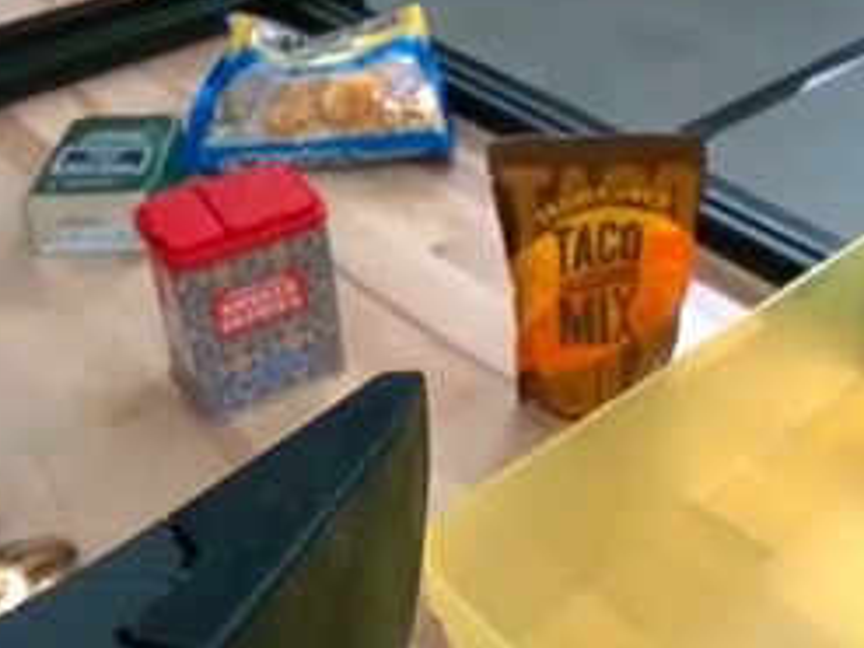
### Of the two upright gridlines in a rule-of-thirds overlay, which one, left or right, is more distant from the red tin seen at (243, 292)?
right

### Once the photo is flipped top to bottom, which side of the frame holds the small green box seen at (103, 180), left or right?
left

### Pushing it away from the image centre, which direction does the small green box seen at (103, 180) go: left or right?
left

